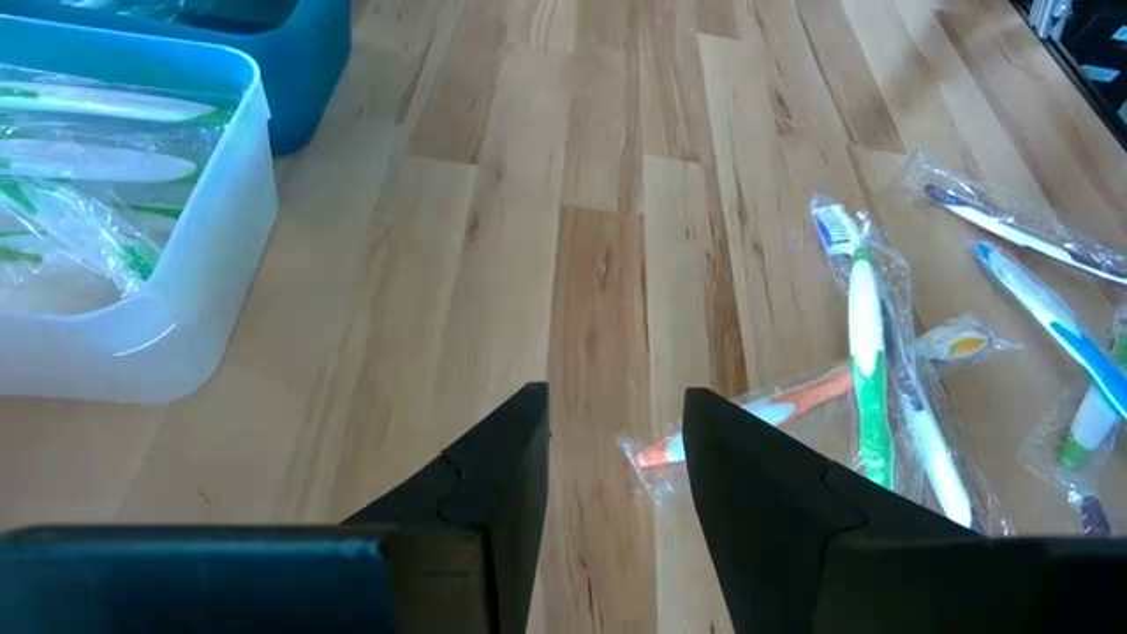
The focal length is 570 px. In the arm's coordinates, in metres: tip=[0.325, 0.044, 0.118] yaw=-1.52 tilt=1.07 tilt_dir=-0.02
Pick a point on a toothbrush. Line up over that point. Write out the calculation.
Toothbrush: at (1046, 307)
Where the gripper would land: (556, 592)
Error right in the image ≈ 0.251 m
Error up in the image ≈ 0.140 m
Image right, in the arm's axes = (cos(yaw), sin(yaw)) = (cos(-1.52), sin(-1.52)) = (0.051, -0.999)
Image up, in the arm's axes = (-sin(yaw), cos(yaw)) = (0.999, 0.051)
Move = error right · image right + error up · image up = 0.251 · (0.051, -0.999) + 0.140 · (0.999, 0.051) = (0.153, -0.244) m
Target = tip + move = (0.325, 0.044) + (0.153, -0.244) = (0.478, -0.200) m
Length of the move = √(0.153² + (-0.244)²) = 0.288 m
Already lined up (within 0.02 m)? 0.288 ≥ 0.02, so no
